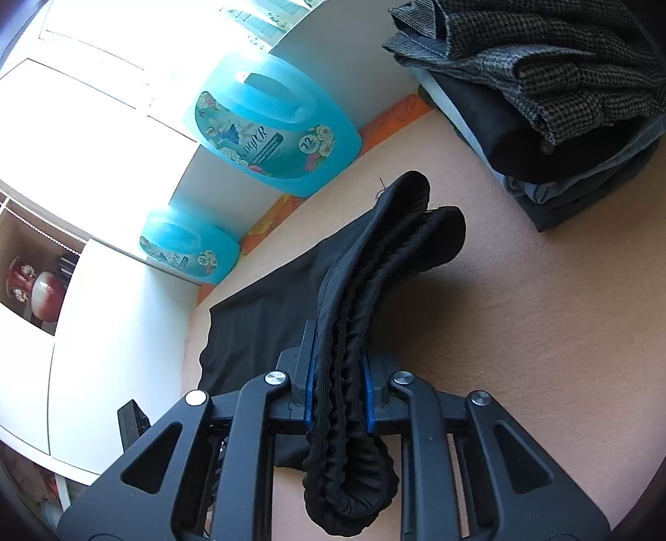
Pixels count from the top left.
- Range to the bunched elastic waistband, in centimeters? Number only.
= 10.7
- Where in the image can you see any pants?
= (x=257, y=316)
